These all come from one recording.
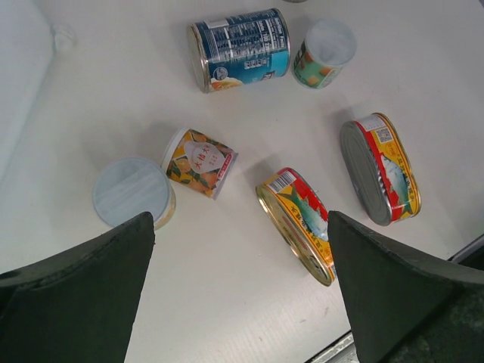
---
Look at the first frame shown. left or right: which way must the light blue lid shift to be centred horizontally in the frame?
Right.
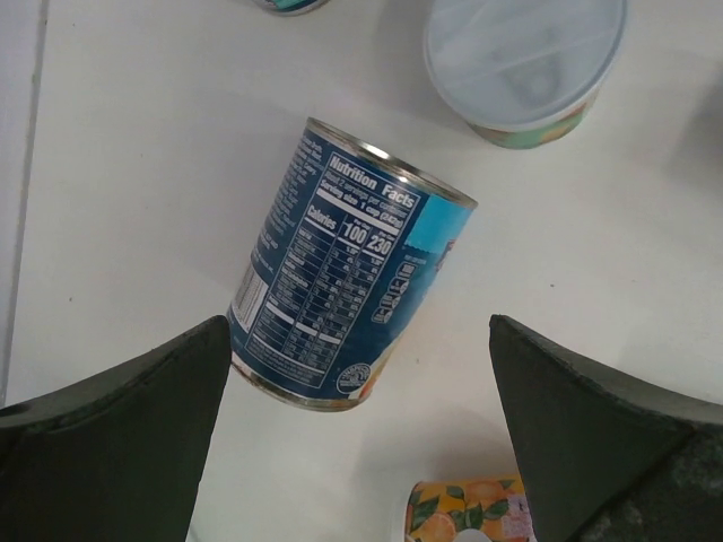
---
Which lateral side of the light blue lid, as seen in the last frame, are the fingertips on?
Left.
